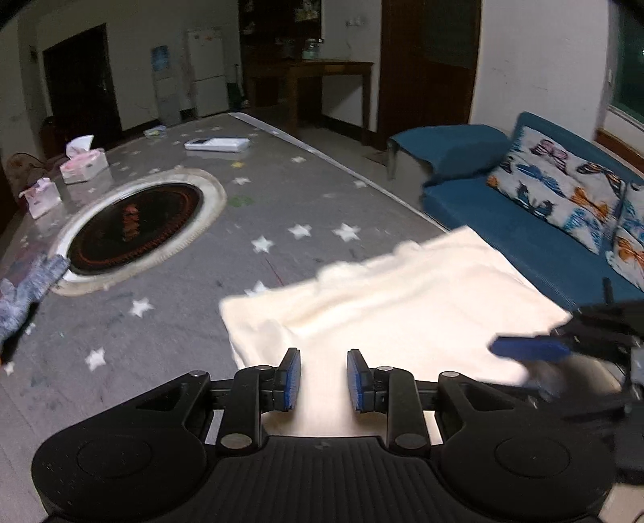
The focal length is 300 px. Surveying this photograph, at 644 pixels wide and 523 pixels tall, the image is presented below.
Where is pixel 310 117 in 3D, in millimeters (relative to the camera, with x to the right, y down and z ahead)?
(-159, -1868, 3008)

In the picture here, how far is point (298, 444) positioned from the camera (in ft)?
0.198

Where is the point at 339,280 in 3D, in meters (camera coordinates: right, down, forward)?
(0.012, -0.003, 0.247)

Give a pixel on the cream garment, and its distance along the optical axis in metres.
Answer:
(386,305), 0.227 metres

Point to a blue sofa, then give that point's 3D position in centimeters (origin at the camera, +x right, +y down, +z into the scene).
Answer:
(502, 225), at (64.7, -21.1, 93.3)

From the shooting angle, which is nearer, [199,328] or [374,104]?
[199,328]

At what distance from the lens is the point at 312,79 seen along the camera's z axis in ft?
8.636

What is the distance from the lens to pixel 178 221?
367mm

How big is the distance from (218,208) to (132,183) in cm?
27.1

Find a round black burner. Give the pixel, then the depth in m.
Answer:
[134,229], 0.361 m

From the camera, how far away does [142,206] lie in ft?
1.340

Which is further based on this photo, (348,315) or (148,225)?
(148,225)

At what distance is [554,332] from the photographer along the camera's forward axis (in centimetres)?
15.0

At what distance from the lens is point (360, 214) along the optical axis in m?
0.361

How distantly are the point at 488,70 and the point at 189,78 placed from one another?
3.940 m

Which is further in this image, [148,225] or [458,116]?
[458,116]

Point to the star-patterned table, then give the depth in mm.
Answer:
(281, 209), 370 mm

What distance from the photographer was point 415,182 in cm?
111.7

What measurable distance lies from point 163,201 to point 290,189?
0.675ft

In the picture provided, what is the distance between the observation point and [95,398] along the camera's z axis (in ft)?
0.587

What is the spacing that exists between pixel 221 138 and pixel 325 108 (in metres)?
2.634
